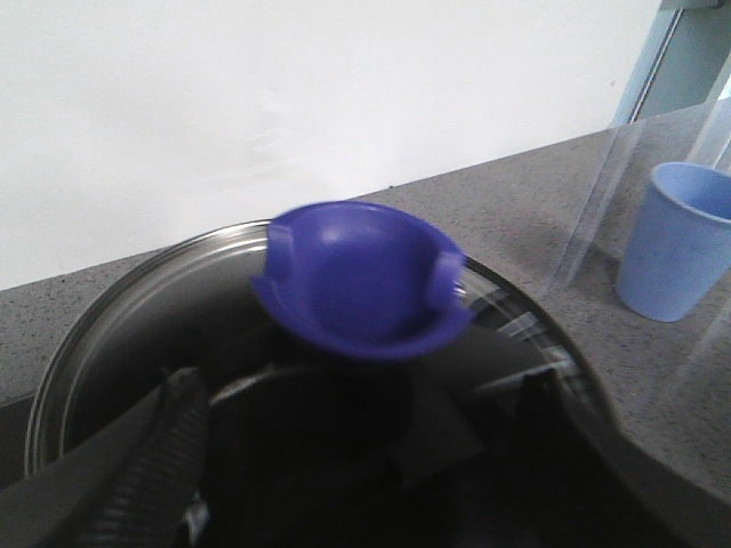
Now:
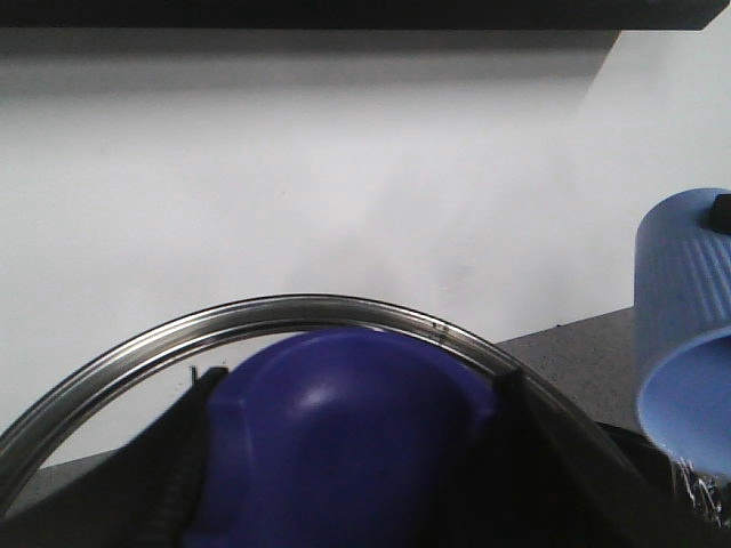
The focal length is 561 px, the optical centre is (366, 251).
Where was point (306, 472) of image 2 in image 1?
moved
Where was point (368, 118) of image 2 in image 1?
out of view
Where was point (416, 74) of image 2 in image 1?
out of view
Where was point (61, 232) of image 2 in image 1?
out of view
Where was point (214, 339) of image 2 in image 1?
moved
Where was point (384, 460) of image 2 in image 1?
moved
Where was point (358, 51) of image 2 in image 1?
out of view
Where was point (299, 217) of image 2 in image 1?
[19, 28]
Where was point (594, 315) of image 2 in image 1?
[431, 176]
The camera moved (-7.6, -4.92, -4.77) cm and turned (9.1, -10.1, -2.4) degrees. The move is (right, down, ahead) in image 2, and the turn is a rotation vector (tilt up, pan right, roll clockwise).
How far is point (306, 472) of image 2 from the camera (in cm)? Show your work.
Same point in image 1: it moved, so can't triangulate
Estimated depth ≈ 10.8 cm
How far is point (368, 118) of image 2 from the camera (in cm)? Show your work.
Same point in image 1: out of view, so can't triangulate
Estimated depth ≈ 37.7 cm
